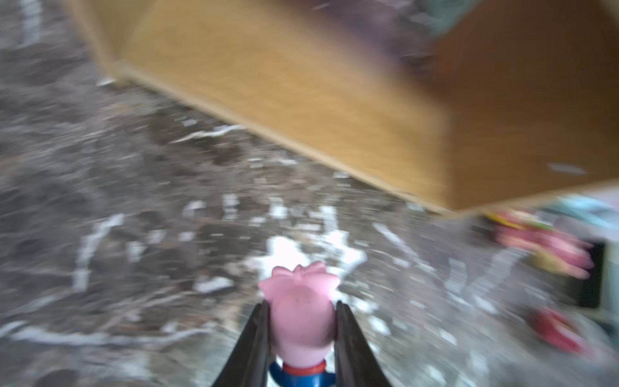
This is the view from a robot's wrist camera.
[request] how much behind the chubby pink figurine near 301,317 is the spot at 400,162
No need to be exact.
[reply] About 137 mm further away.
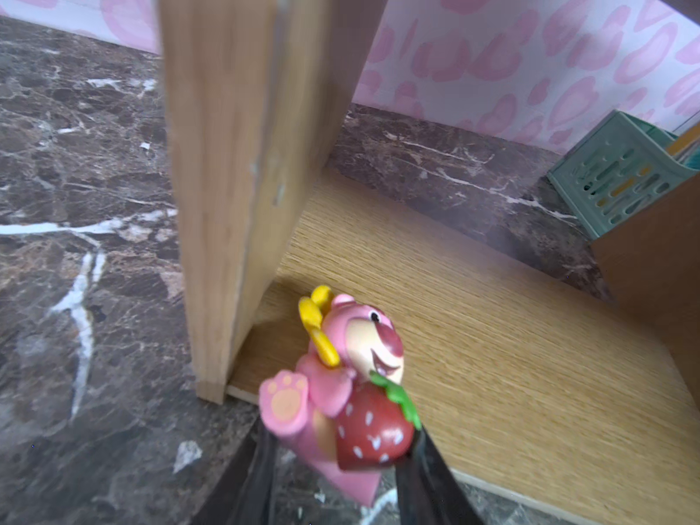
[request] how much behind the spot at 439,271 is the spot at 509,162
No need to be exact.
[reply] About 192 mm further away.
